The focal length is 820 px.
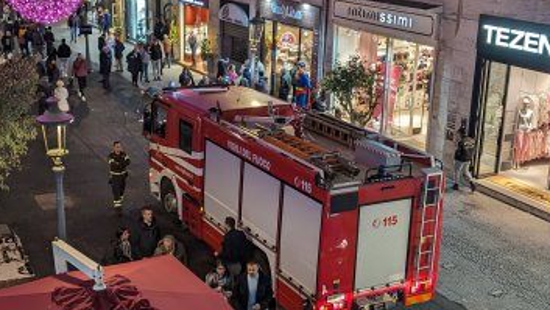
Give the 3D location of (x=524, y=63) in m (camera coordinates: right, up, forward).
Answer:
(5.65, 2.09, 19.23)

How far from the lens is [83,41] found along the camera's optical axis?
43358 mm

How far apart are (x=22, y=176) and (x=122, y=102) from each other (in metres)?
8.94

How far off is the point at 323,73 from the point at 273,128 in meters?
11.0

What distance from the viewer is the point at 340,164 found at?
13780 millimetres

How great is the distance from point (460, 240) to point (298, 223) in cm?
572

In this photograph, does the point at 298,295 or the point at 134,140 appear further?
the point at 134,140

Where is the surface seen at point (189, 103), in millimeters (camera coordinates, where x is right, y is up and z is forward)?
(-1833, 1097, 17467)

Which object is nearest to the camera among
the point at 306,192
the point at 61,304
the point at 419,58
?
the point at 61,304

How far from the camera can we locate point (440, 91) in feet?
72.3

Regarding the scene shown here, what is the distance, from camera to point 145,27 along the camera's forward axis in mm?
40230

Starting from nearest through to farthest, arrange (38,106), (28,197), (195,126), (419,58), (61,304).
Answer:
(61,304) < (195,126) < (28,197) < (419,58) < (38,106)

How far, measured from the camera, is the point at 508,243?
17.8 m

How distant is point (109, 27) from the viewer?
4292cm

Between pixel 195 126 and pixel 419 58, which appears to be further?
pixel 419 58

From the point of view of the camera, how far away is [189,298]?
9.21 metres

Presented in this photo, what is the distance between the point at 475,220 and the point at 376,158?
6379mm

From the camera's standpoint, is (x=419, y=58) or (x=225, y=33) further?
(x=225, y=33)

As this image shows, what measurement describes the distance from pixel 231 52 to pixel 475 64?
14295 mm

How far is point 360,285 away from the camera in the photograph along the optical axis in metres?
13.4

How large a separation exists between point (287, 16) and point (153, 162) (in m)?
11.2

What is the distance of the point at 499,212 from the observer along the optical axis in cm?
1962

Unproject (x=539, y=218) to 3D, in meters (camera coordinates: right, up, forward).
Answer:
(6.08, -1.48, 19.40)
